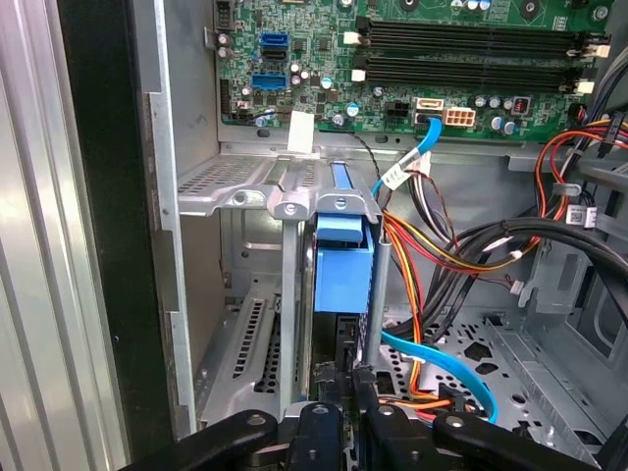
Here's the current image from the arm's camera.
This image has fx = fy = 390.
Q: Straight-line distance, the disk near (343,266) to the point at (627,159)?
A: Best guess: 22.0 centimetres.
Q: Where along the depth axis is the disk near (343,266), counting from the camera?
A: I'd estimate 15.1 centimetres.
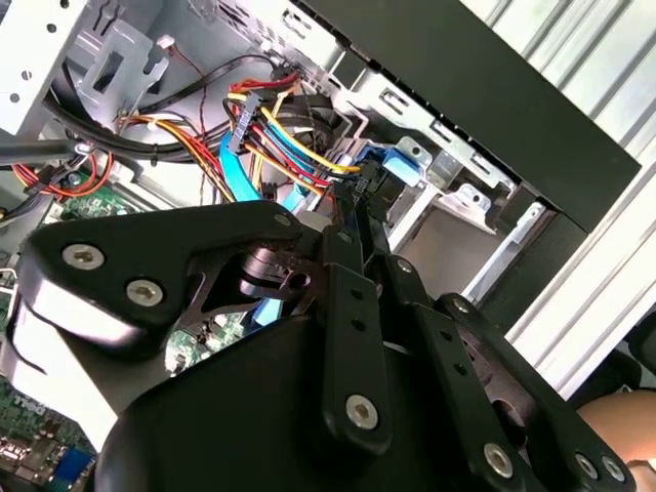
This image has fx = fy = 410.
Q: Straight-line distance, the point at (614,81) to the point at (555,239)?
A: Best guess: 25.2 centimetres.
Q: Where along the depth axis is the point at (216,194), counting from the camera?
A: I'd estimate 30.9 centimetres.
